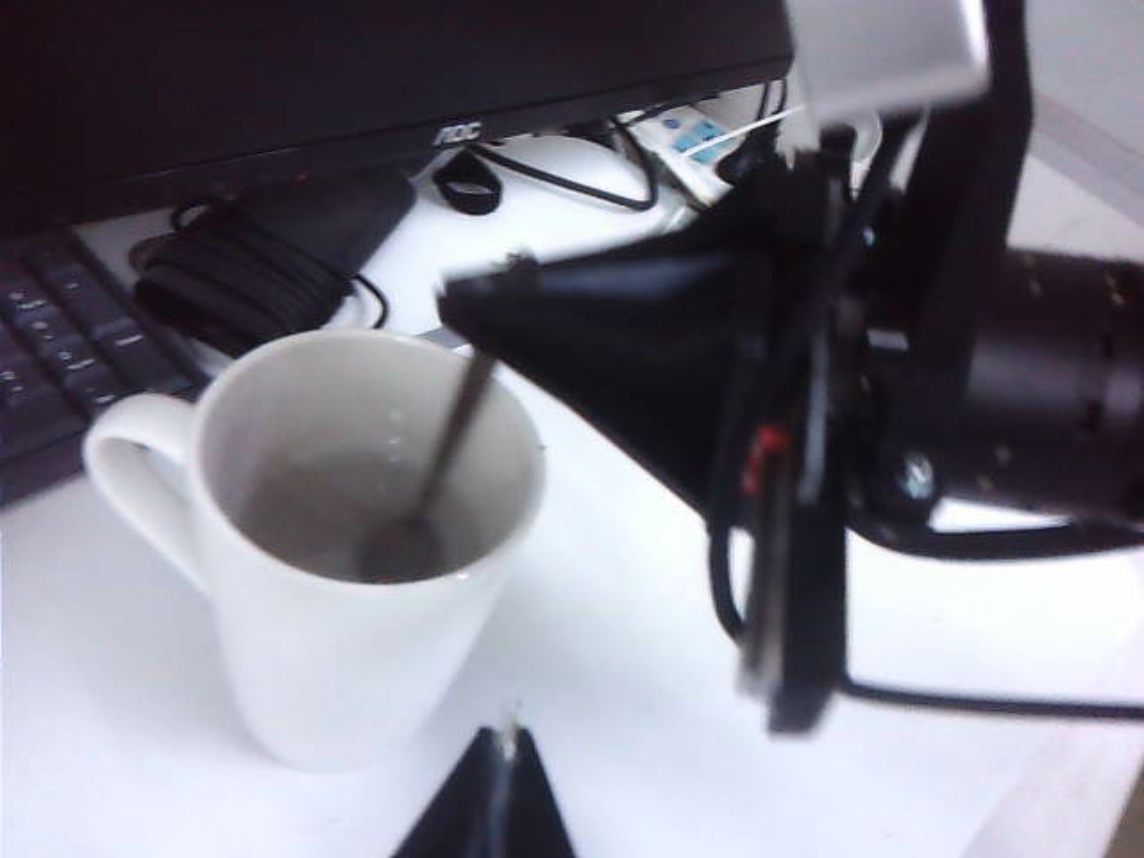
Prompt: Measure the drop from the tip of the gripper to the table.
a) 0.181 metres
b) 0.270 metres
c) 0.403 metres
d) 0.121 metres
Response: a)

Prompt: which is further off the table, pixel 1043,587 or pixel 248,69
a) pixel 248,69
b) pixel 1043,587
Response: a)

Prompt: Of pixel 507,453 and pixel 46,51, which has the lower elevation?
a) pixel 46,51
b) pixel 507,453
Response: b)

